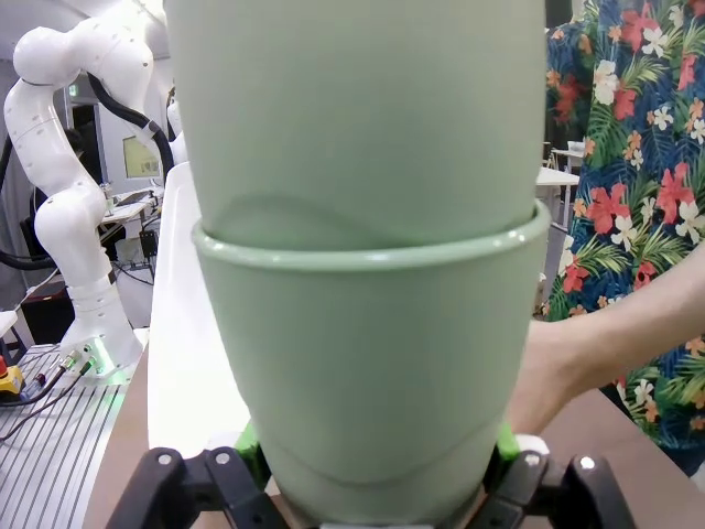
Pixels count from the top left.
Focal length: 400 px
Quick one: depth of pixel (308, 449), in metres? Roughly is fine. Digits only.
0.08
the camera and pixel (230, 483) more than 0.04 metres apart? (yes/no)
yes
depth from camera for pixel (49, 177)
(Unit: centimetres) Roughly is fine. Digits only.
60
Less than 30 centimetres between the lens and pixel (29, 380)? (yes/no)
no
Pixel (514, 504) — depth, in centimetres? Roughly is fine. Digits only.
8
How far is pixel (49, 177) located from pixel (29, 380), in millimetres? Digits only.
482
